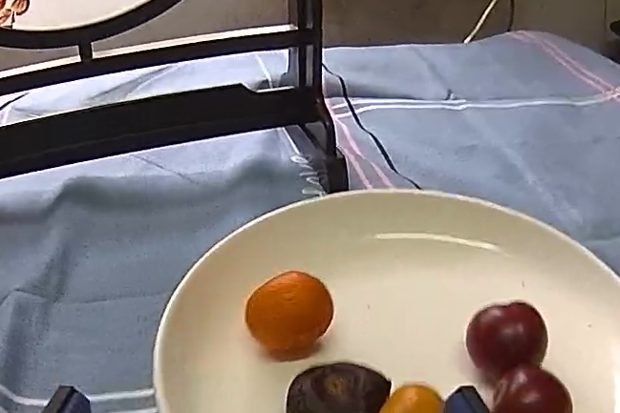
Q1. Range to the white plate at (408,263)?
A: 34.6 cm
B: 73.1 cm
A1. A

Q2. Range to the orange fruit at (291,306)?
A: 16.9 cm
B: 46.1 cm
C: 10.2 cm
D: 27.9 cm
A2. D

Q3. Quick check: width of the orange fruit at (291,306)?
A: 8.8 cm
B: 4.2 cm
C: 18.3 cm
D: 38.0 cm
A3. B

